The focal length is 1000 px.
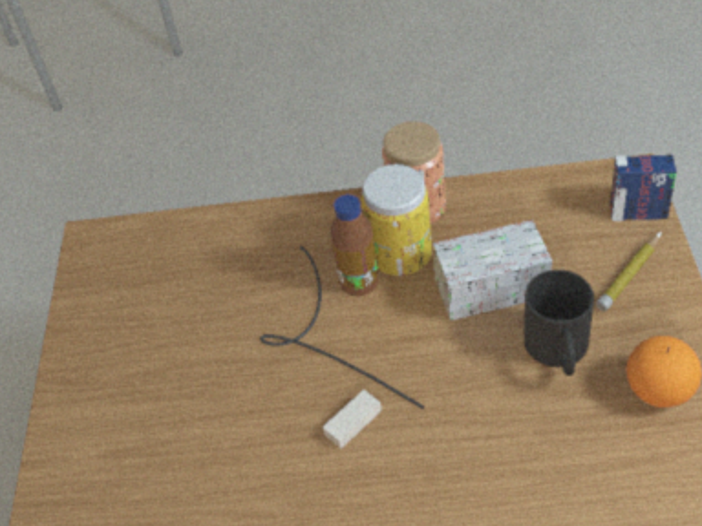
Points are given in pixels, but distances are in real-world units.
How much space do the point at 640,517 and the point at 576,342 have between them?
198 millimetres

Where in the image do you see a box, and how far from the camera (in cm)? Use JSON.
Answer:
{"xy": [642, 187], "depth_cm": 123.2}

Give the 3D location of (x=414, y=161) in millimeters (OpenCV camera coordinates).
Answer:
(78, -124, 1216)

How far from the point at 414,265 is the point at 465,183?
17.3 centimetres

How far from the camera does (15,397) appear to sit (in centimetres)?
216.6

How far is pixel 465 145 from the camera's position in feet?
8.270

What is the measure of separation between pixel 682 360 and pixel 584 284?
13.4cm

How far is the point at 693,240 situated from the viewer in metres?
2.246

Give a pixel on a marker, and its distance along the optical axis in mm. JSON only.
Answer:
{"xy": [626, 274], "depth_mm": 1206}

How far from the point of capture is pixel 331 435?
1.108m

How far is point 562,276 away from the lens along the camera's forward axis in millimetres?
1137

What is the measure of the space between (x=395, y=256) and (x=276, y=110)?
1.534 m

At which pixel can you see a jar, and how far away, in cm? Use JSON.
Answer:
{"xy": [397, 218], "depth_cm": 117.7}

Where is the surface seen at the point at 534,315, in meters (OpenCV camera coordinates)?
(0.202, 0.057, 1.099)

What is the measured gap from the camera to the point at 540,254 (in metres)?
1.171

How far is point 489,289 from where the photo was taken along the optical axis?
1178 millimetres

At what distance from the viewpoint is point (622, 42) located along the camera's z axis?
8.903 ft
